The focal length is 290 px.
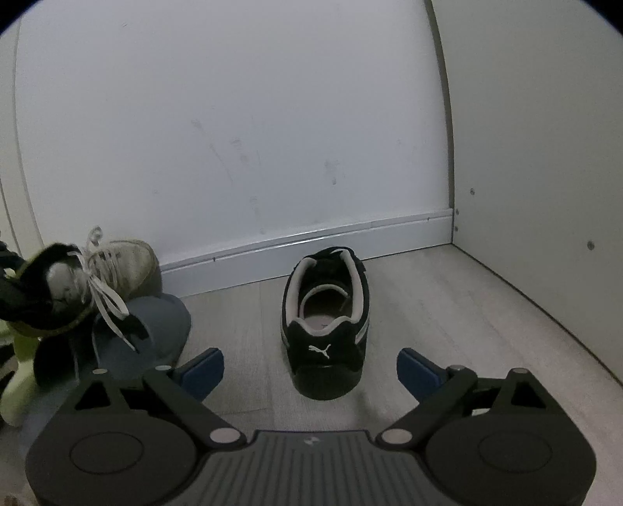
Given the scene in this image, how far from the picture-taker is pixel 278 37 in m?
0.29

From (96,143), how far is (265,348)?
38.7 centimetres

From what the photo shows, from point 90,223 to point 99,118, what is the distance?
0.17m

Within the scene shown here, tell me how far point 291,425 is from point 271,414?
2.5 cm

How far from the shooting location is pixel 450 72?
345 millimetres

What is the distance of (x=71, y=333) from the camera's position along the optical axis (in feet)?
0.79

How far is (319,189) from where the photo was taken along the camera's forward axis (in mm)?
416

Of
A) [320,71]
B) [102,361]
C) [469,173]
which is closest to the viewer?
[102,361]

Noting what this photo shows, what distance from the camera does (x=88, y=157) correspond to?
1.006 ft

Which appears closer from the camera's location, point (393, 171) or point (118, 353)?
point (118, 353)

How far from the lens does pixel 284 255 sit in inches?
17.85

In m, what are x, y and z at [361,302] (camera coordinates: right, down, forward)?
(0.039, 0.018, 0.251)

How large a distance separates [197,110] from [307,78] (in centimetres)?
15.8

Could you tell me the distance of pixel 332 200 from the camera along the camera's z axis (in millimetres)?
428

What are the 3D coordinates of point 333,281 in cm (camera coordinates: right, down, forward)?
(1.7, -0.1, 28.6)

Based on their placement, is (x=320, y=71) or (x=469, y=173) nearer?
(x=320, y=71)

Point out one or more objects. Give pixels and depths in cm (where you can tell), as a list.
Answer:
- black sneaker (325,323)
- white side panel (545,156): 25.0 cm
- grey slipper (160,319): 29.8 cm

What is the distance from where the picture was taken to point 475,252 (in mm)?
448
